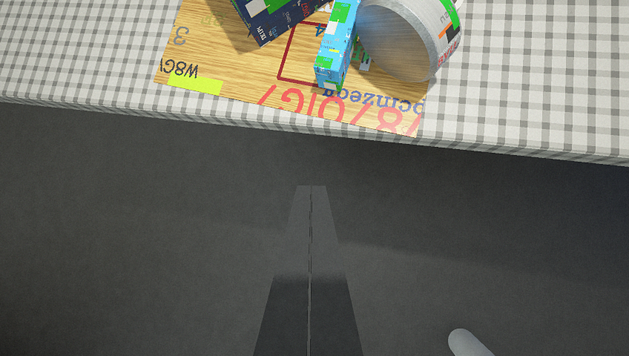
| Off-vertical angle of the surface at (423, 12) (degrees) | 70 degrees |
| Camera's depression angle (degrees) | 78 degrees |
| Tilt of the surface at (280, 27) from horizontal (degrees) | 90 degrees |
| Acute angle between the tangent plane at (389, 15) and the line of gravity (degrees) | 0 degrees |
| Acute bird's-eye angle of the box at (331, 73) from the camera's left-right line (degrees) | 72 degrees |
